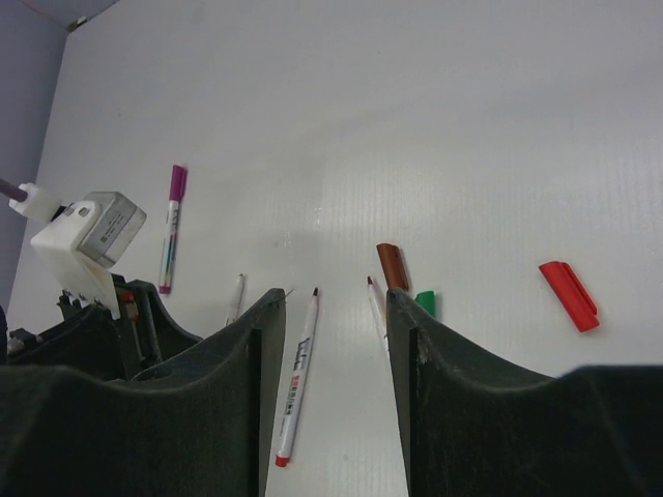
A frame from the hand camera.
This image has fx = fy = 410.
[request] Tell me how far into the scene the surface at [323, 110] sits, measured from the camera. (in centimetres)
[reply] The depth is 35.6cm.
[request] Quick one: how much further out is the surface at [368, 76] than the surface at [471, 65] (centimetres)?
[reply] About 4.8cm further away.
[request] please estimate depth for the surface at [144, 216]
(in centimetres)
[reply] Maybe 25.2cm.
[request] Looking at this photo, is the surface at [138, 348] farther from the camera than the surface at [359, 77]? (Y/N)
[reply] N
[request] Estimate depth: the surface at [405, 162]. (in centimetres)
[reply] Around 30.2cm.
